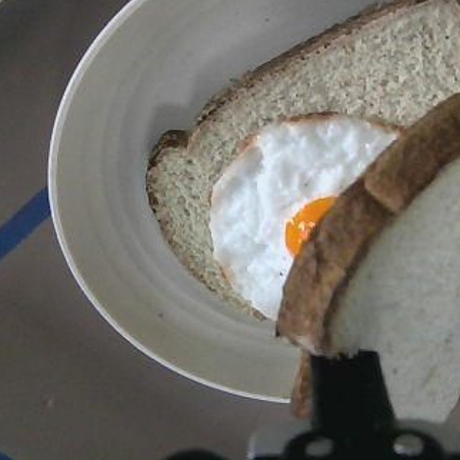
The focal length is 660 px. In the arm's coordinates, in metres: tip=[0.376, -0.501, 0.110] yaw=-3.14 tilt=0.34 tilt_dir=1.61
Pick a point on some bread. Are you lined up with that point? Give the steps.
Bread: pixel (407, 273)
Spot straight below the gripper: (324, 219)
Gap right in the image ~ 0.014 m
Gap up in the image ~ 0.032 m (measured in the arm's xy plane; from this camera angle, the point appears below the landing spot)
Image right, in the arm's axes = (cos(yaw), sin(yaw)) = (cos(-3.14), sin(-3.14)) = (-1.000, -0.002)
Image up, in the arm's axes = (-sin(yaw), cos(yaw)) = (0.002, -1.000)
Move = gap right * image right + gap up * image up = 0.014 * (-1.000, -0.002) + 0.032 * (0.002, -1.000) = (-0.014, -0.032) m
Target = tip + move = (0.376, -0.501) + (-0.014, -0.032) = (0.362, -0.533) m
Length of the move = sqrt((-0.014)**2 + (-0.032)**2) = 0.035 m
Lined up (within 0.02 m)? 0.035 >= 0.02, so no
